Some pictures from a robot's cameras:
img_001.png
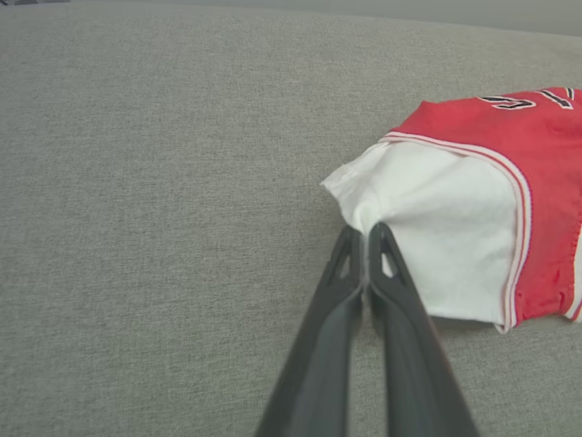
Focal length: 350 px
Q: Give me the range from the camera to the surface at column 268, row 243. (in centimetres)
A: Its depth is about 21.0cm.
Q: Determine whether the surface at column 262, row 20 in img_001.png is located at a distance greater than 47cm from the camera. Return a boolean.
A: False
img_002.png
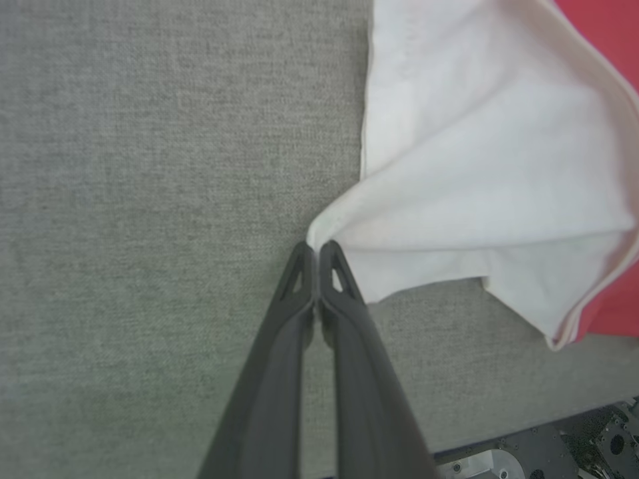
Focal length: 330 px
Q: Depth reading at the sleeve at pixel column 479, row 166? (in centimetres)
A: Roughly 11.7cm.
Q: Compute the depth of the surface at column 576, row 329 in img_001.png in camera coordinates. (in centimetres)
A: Approximately 18.7cm.
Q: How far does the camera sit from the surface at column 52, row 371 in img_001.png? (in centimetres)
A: The depth is 18.0cm.
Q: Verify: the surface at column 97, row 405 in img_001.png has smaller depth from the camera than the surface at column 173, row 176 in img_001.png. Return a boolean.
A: True
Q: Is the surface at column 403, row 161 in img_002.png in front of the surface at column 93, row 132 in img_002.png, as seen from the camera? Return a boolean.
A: False
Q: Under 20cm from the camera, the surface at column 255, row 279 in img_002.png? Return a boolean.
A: True
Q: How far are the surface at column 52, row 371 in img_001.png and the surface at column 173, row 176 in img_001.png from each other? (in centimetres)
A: I'd say 11.7cm.
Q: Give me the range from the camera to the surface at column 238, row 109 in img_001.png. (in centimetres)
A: About 25.9cm.
